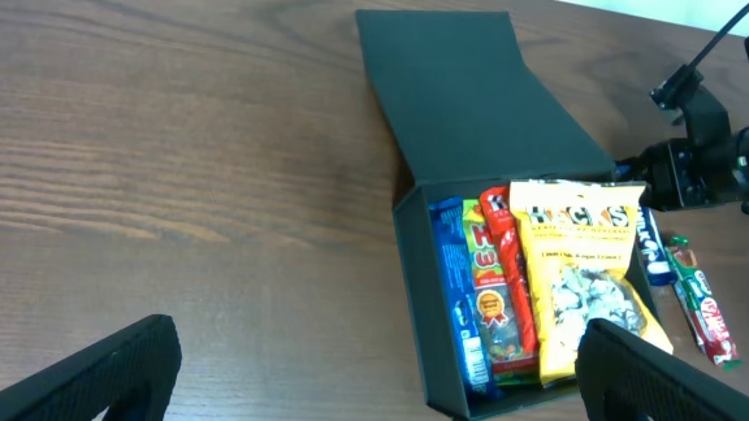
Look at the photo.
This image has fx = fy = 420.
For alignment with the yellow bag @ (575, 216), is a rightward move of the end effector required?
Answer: Yes.
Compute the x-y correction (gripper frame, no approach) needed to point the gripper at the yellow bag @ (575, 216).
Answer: 17.6 cm to the right; 11.1 cm down.
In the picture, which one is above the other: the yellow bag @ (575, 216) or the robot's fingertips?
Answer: The yellow bag @ (575, 216).
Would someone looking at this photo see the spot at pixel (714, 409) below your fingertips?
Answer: Yes.
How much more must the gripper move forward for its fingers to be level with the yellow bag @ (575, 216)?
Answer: 25.2 cm.
